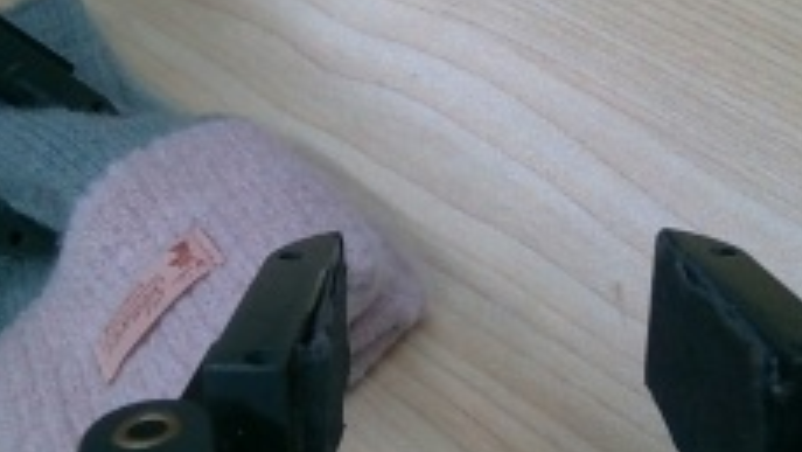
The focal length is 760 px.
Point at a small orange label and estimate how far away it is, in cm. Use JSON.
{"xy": [194, 257], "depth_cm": 14.3}
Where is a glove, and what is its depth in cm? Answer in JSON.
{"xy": [152, 180], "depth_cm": 15.2}
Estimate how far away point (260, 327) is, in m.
0.077
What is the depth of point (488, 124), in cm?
18.8
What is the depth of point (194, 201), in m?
0.150
